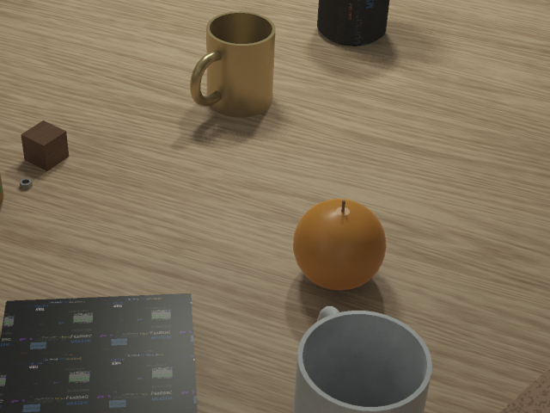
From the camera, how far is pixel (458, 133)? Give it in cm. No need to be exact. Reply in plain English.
About 100 centimetres from the camera.

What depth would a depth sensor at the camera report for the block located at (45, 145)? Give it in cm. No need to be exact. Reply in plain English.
The camera is 91 centimetres from the block located at (45, 145).

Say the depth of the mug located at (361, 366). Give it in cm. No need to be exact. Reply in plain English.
Roughly 68 centimetres from the viewpoint.

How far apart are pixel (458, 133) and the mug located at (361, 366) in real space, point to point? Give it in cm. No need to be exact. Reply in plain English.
Looks like 39 centimetres.

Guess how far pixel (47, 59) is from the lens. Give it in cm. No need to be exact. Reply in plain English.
The depth is 108 centimetres.

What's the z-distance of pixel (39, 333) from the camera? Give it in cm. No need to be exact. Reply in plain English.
Roughly 75 centimetres.

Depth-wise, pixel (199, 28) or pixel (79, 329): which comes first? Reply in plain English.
Pixel (79, 329).

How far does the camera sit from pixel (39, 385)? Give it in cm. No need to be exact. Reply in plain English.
Estimated at 71 centimetres.

